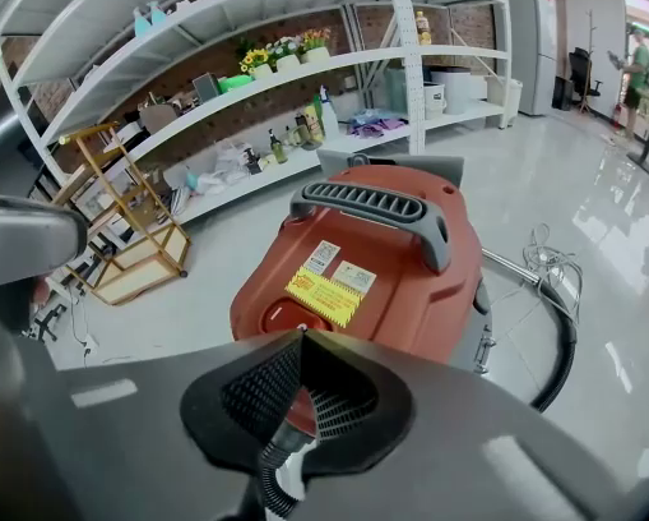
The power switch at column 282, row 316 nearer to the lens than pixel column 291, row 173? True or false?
true
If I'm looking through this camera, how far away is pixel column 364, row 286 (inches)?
5.7 in
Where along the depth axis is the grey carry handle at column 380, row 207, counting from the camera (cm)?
13.5 cm
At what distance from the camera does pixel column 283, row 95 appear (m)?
1.050 m
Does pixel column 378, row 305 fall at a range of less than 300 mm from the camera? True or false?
true
